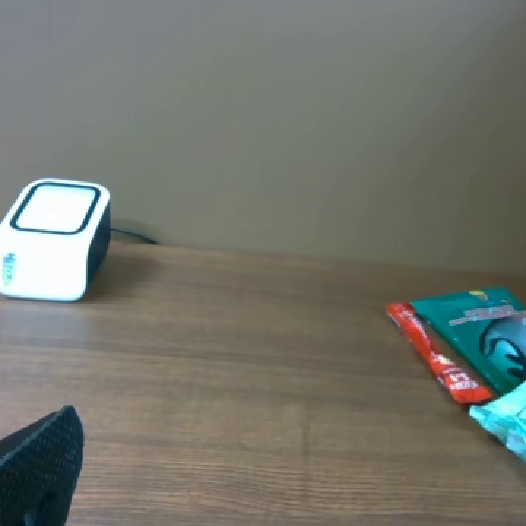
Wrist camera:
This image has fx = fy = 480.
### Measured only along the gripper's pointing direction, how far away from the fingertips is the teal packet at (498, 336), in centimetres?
34.8 cm

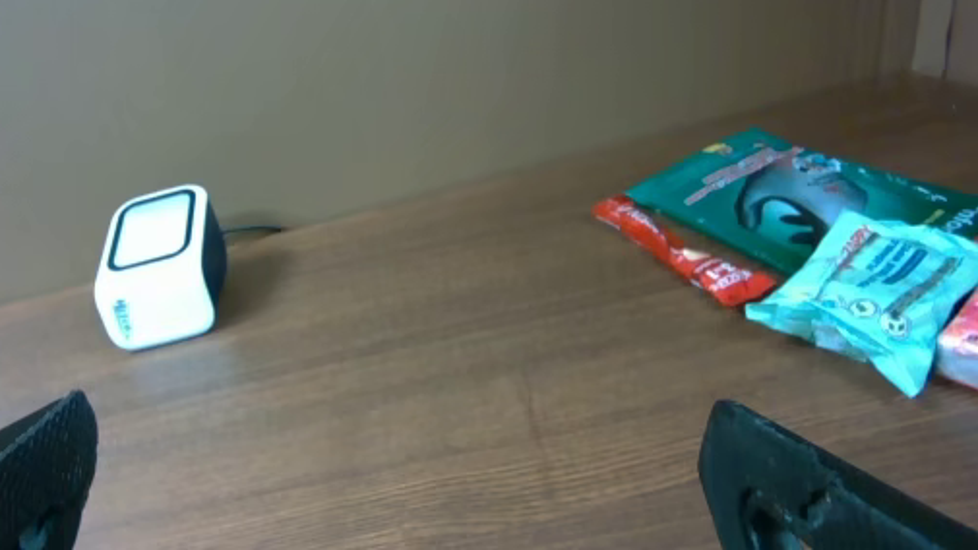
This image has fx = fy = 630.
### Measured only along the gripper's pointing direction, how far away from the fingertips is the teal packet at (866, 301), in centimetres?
19.2 cm

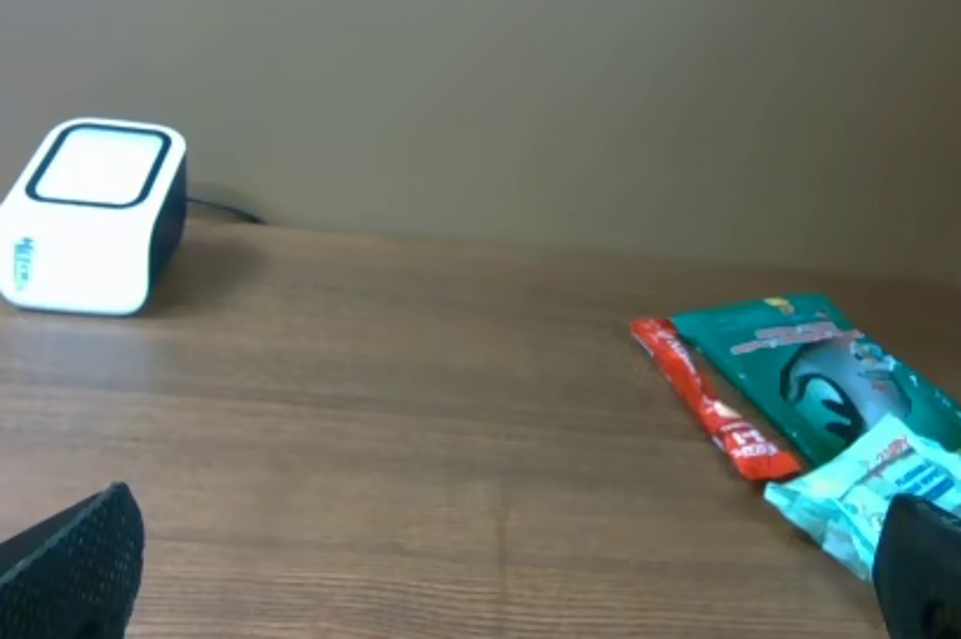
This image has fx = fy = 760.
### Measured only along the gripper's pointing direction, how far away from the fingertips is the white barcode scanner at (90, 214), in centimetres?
34.7 cm

